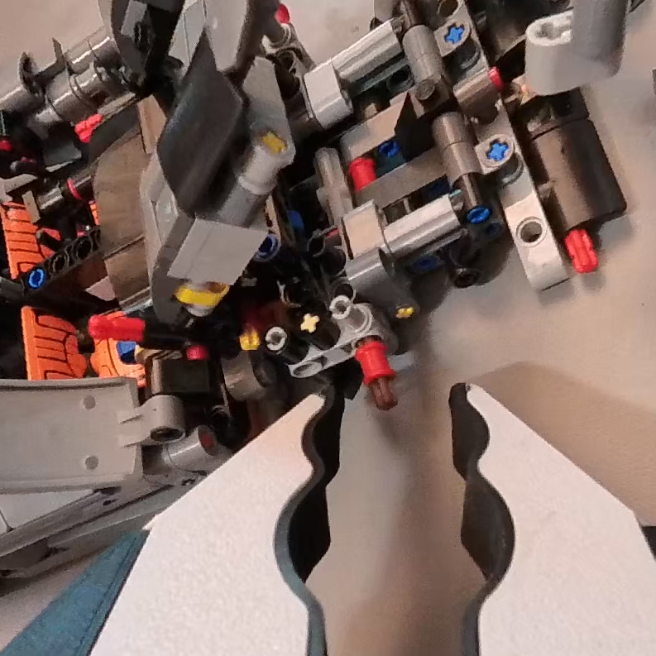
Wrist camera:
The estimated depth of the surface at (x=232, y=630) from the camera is 7.4 cm.
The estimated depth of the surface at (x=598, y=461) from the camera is 13.1 cm.
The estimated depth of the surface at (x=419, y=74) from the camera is 16.1 cm.
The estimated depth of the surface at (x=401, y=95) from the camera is 17.2 cm.
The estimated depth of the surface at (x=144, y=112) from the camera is 15.9 cm.
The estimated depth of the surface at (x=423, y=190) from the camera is 16.1 cm.
